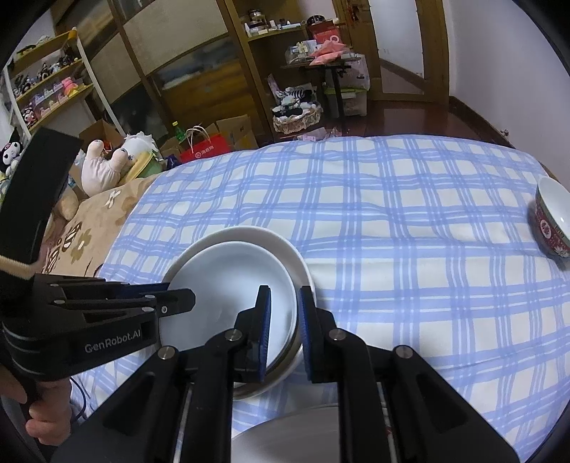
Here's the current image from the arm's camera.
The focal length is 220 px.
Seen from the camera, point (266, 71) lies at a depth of 104.7 centimetres.
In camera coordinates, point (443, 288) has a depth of 14.5 centimetres.
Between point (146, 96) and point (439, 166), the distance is 176.0 centimetres.
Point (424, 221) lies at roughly 20.1 centimetres from the camera.
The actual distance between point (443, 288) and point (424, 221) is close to 8.4 centimetres.
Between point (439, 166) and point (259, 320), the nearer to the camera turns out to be point (259, 320).
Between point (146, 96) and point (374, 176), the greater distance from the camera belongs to point (146, 96).
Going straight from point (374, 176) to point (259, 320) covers 25.0 centimetres.
